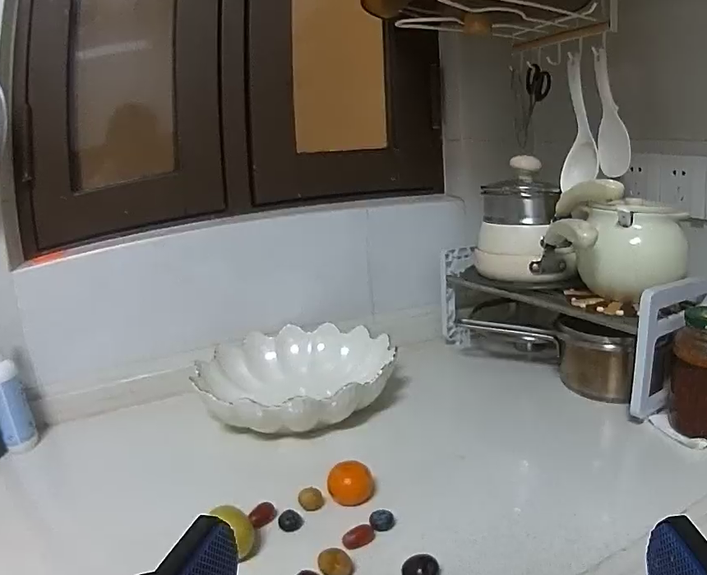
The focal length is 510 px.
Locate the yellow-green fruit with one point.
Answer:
(237, 524)

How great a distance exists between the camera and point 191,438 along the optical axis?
0.620 metres

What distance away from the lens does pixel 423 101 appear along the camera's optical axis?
90.6 centimetres

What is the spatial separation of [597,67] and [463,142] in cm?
31.0

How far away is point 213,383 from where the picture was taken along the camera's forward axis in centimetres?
69.8

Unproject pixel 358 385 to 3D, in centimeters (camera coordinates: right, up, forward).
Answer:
(0.5, -11.3, 58.1)

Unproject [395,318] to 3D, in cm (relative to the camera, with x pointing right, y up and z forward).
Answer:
(7.3, -5.5, 88.7)

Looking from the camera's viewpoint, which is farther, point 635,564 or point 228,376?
point 228,376

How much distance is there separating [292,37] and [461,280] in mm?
515

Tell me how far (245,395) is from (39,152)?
53.6cm

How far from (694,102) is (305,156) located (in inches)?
24.37

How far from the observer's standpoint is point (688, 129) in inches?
22.61

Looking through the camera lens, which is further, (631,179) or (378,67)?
(378,67)

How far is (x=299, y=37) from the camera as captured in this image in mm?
822

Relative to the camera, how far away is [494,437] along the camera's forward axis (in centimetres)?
55.0

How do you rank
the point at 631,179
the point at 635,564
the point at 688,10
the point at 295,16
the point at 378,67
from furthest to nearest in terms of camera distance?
the point at 378,67 > the point at 295,16 > the point at 631,179 > the point at 688,10 > the point at 635,564

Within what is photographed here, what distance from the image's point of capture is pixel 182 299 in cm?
76.8

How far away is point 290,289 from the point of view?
825 millimetres
